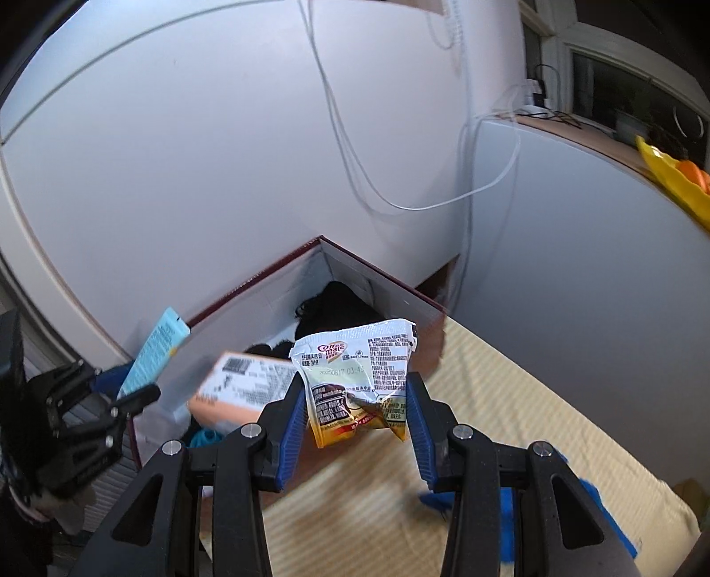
The crinkled coffee creamer sachet located at [360, 377] and the tube located at [155, 351] differ in depth, and the closer of them is the crinkled coffee creamer sachet.
Taking depth into account, the box located at [391, 286] and the tube located at [155, 351] are 22.1 cm apart.
The distance of the crinkled coffee creamer sachet located at [360, 377] from the spot at pixel [149, 427] is about 27.8 cm.
In this photo, of the spot at pixel [366, 529] and the spot at pixel [211, 330], the more distant one is the spot at pixel [211, 330].
